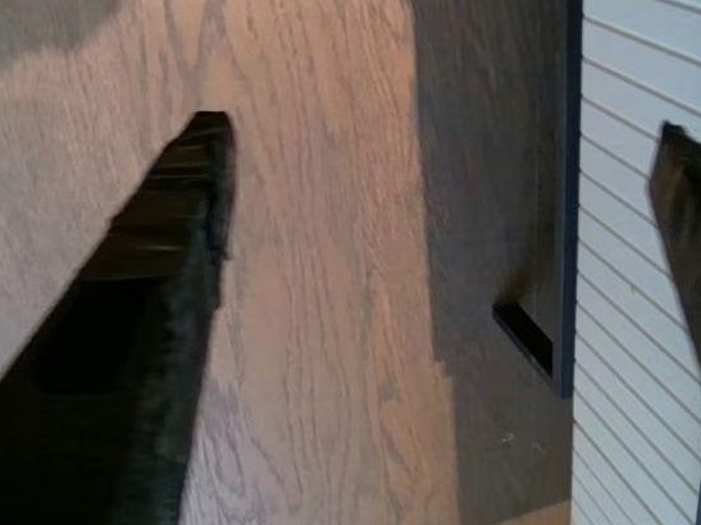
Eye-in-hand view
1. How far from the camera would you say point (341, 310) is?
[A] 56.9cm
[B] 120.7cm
[A]
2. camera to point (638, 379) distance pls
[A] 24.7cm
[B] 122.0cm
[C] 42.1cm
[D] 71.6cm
[C]
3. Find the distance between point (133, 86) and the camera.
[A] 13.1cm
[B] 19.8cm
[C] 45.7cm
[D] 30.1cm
[C]
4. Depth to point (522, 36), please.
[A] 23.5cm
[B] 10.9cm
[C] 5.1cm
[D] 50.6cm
[D]
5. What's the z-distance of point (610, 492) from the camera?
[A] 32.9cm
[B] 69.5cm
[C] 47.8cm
[C]
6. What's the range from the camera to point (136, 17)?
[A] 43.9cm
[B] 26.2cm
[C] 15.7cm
[A]
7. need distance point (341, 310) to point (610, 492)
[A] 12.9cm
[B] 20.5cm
[B]
